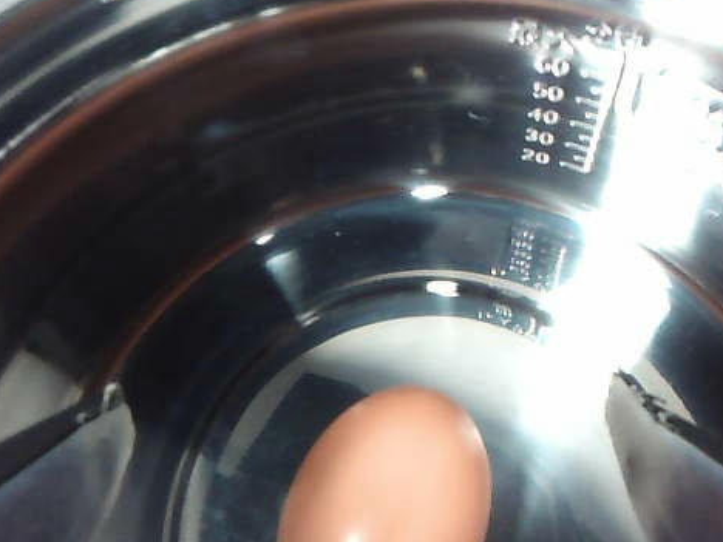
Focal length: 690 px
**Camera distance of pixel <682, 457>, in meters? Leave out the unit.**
0.107

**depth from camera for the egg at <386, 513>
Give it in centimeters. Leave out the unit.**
13.7

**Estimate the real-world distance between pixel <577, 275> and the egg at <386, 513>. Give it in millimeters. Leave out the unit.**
87

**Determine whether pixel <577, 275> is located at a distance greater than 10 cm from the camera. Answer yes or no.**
Yes

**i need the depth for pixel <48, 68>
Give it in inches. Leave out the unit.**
5.6

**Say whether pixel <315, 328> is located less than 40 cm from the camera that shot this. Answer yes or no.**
Yes

